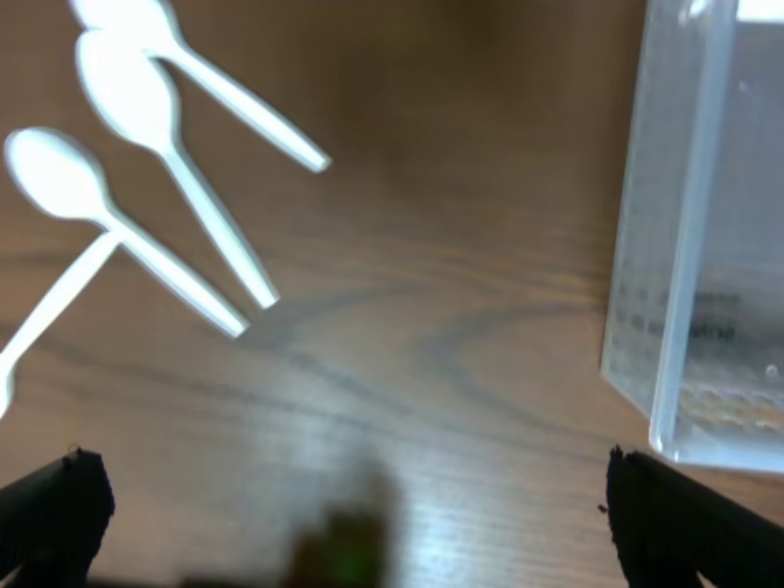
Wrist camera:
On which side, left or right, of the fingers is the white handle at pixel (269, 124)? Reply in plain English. The white handle at pixel (269, 124) is positioned to the gripper's left.
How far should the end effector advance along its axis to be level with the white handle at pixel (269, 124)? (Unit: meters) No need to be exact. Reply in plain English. The gripper's remaining advance to be level with the white handle at pixel (269, 124) is 0.23m.
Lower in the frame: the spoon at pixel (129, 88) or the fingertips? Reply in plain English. In the frame, the fingertips appear lower than the spoon at pixel (129, 88).
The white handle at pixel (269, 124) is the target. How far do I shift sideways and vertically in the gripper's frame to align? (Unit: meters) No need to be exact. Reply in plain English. The in-plane displacement from the gripper axis to the white handle at pixel (269, 124) amounts to 0.04m to the left and 0.03m up.
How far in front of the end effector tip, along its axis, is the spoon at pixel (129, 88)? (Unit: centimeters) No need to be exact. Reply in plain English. The gripper's remaining advance to be level with the spoon at pixel (129, 88) is 23cm.
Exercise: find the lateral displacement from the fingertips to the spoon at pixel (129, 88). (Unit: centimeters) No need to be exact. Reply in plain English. Lining my fingers up with the spoon at pixel (129, 88) takes a sideways move of 12cm to the left.
